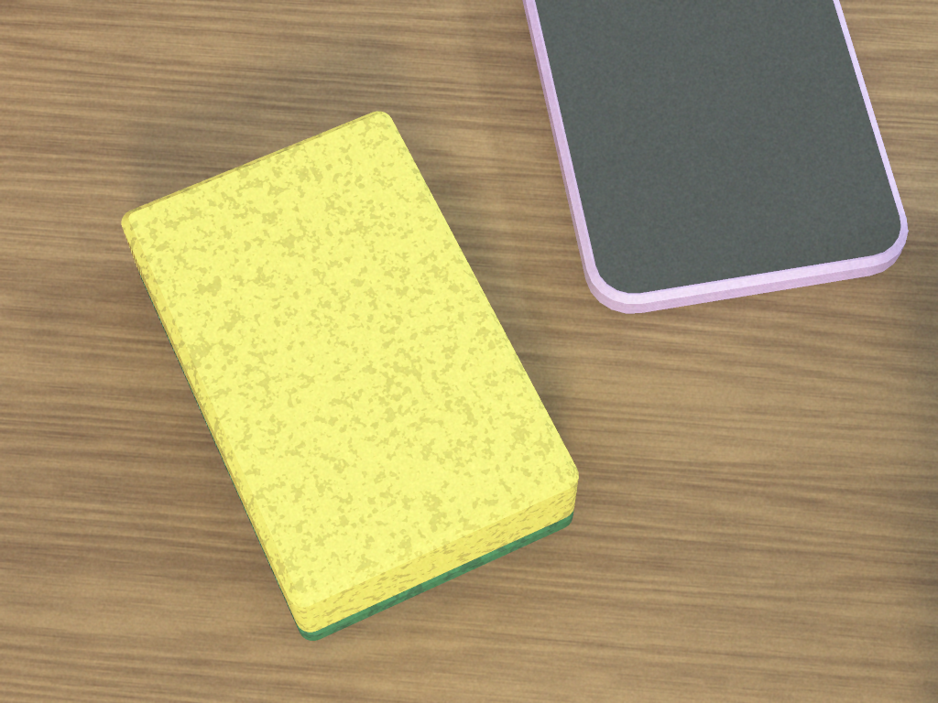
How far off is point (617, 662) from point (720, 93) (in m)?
0.140

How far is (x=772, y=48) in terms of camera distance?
453 mm

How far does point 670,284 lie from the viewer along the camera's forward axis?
427 mm

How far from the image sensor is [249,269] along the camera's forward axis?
40.6 cm

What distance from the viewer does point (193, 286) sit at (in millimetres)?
405

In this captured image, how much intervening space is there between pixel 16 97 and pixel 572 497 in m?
0.174

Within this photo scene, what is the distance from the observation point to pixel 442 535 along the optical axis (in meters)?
0.382

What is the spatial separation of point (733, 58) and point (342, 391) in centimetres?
13.3

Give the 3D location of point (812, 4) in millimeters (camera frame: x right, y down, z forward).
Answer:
(84, -85, 458)

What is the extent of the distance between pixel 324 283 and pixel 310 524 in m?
0.055

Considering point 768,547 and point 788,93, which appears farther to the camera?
point 788,93

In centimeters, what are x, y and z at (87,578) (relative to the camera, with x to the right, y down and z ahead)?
(-8.3, 4.9, 40.7)

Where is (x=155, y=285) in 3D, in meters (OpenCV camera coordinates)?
(-0.068, -0.014, 0.406)

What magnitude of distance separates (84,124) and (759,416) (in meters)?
0.177

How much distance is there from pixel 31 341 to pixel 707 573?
6.41 inches

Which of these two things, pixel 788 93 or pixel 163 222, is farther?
pixel 788 93

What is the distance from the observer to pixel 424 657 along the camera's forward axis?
400 millimetres

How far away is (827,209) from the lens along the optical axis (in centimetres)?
43.5

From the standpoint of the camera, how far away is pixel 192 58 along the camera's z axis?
462mm

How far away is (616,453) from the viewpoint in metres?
0.419
